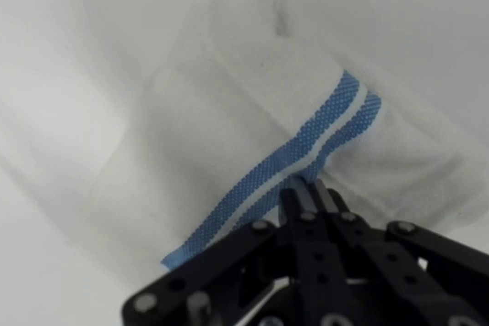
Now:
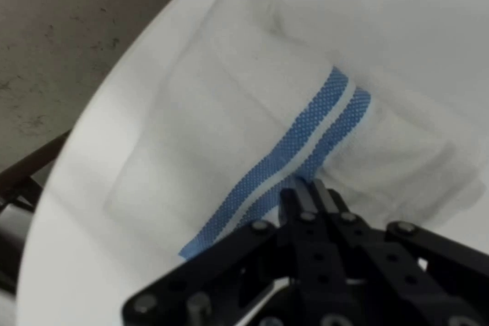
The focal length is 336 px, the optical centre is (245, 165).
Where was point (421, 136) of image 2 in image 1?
moved
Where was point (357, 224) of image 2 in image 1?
on the gripper
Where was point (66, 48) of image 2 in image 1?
out of view
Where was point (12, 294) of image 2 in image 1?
out of view
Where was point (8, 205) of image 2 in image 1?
out of view
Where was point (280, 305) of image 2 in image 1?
on the gripper
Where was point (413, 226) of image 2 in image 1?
on the gripper
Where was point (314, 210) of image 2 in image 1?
on the gripper
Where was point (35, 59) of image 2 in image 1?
out of view
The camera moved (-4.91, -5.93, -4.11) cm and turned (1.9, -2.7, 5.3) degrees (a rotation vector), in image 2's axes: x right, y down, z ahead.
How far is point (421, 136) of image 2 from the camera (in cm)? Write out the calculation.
Same point in image 1: it moved, so can't triangulate
Depth: about 16.4 cm
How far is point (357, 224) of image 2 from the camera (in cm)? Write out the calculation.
Same point in image 1: it moves with the camera, so can't triangulate
Depth: about 12.7 cm
